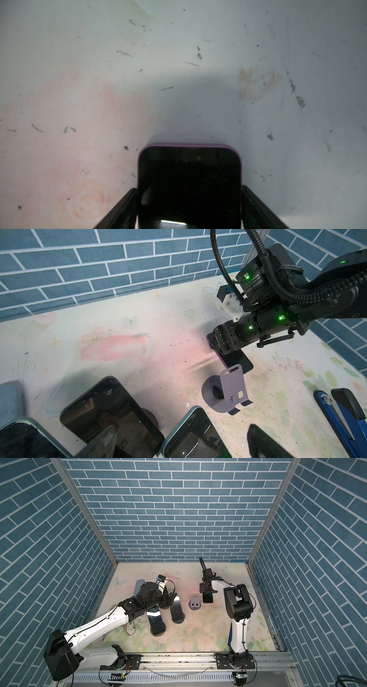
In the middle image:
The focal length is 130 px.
distance camera to pixel <253, 330> (centimeters) = 25
distance camera to the empty grey phone stand at <232, 388> (centimeters) = 26
distance camera to pixel <155, 289> (centimeters) = 51
distance camera to pixel <190, 425> (centimeters) = 16
distance camera to pixel <82, 307> (centimeters) = 42
distance camera to pixel <136, 375> (centimeters) = 32
pixel <201, 330> camera depth (centimeters) = 44
